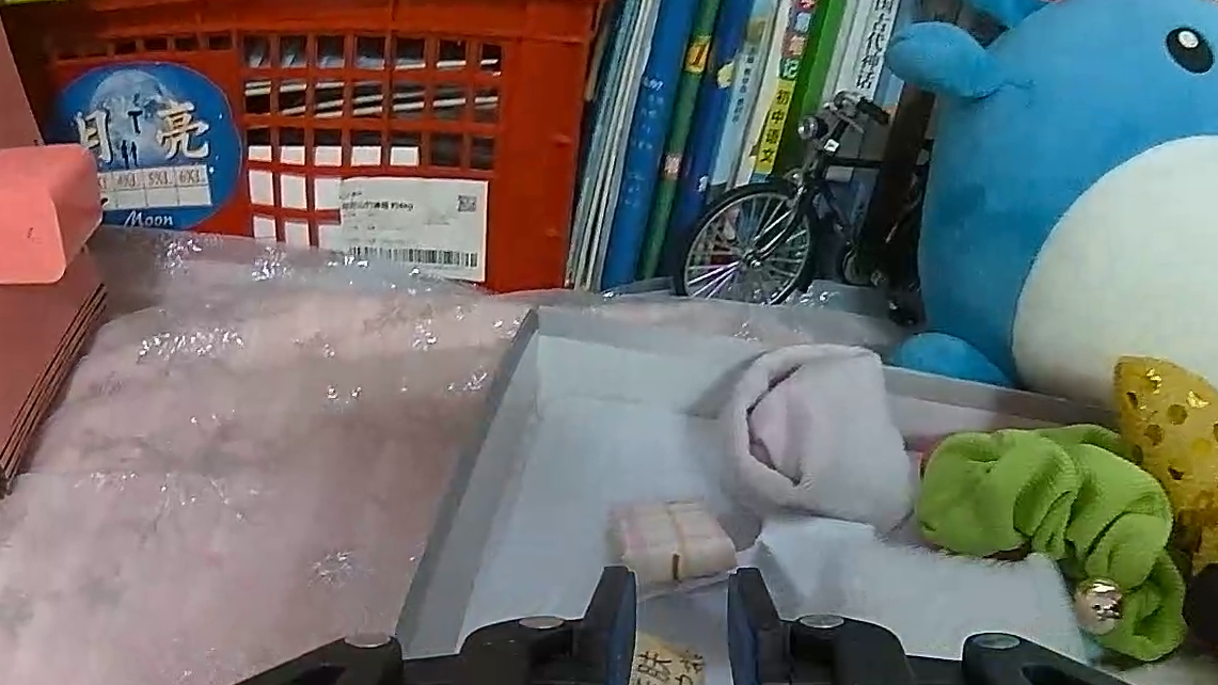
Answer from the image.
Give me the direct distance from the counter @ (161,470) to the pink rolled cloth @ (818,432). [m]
~0.194 m
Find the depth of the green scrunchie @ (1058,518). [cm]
~18.2 cm
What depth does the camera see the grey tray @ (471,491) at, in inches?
~7.4 in
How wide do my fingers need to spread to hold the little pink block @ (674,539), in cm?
~2.9 cm
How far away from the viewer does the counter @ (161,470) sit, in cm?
~20.3 cm
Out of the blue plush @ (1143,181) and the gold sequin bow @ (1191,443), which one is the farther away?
the blue plush
